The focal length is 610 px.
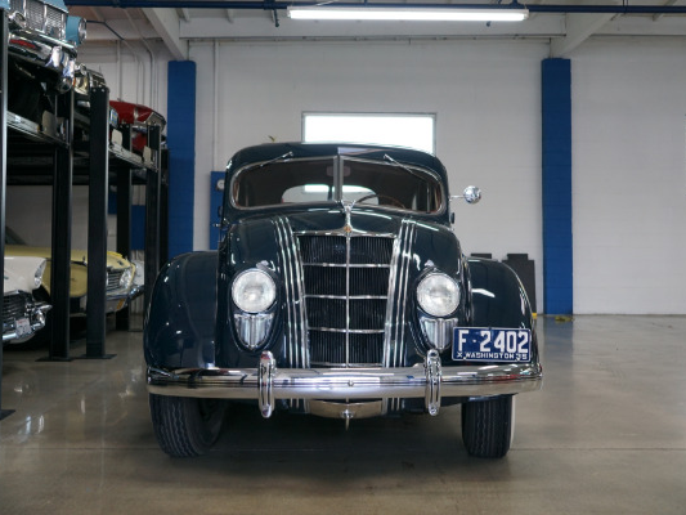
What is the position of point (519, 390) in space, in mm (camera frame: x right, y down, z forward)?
(723, 546, 2519)

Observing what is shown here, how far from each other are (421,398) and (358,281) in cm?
55

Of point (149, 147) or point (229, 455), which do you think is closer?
point (229, 455)

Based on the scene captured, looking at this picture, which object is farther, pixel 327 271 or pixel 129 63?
pixel 129 63

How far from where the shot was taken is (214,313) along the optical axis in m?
2.60

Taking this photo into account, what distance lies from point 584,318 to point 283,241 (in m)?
8.85

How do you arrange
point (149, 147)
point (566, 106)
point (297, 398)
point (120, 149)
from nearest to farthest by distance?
point (297, 398), point (120, 149), point (149, 147), point (566, 106)

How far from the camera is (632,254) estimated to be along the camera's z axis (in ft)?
35.6

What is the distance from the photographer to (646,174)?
10931mm

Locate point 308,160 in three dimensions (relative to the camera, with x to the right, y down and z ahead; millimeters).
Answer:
(-216, -602, 3797)

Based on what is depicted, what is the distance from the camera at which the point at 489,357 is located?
2528mm

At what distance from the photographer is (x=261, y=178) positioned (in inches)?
152

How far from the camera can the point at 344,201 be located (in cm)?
337

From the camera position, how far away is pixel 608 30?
10.6 metres

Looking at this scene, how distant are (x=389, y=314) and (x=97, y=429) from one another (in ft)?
6.26

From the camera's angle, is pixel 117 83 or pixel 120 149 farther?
pixel 117 83

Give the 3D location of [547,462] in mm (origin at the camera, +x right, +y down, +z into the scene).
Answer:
(968, 971, 2906)

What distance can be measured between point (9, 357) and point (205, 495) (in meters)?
4.34

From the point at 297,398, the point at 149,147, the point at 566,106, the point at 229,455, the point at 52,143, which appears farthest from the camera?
the point at 566,106

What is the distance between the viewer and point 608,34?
35.2 ft

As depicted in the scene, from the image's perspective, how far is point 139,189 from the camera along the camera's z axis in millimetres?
10739

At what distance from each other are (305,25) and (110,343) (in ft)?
21.3

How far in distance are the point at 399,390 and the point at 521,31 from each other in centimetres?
973
